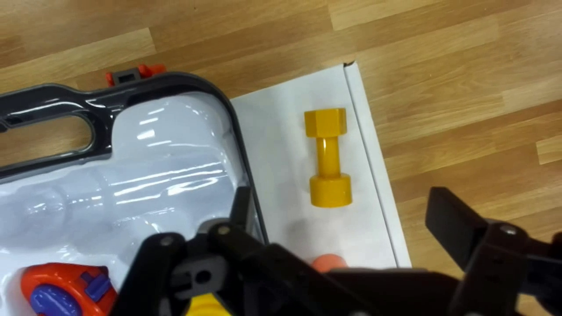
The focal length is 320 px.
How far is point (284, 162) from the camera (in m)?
0.233
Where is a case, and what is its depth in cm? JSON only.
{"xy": [131, 192], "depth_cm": 21.5}
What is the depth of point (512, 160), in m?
0.350
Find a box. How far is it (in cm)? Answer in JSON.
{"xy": [281, 131], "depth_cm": 22.9}
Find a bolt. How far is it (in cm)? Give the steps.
Location: (329, 158)
Edge pixels: (324, 109), (331, 207)
Span in the image = √((331 - 324)² + (207 - 109)²) = 98 px
Real span ≈ 6.7 cm
Distance from the camera = focal length · real span / span in the image = 320 · 6.7 / 98 = 21.9 cm
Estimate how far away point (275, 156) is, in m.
0.232
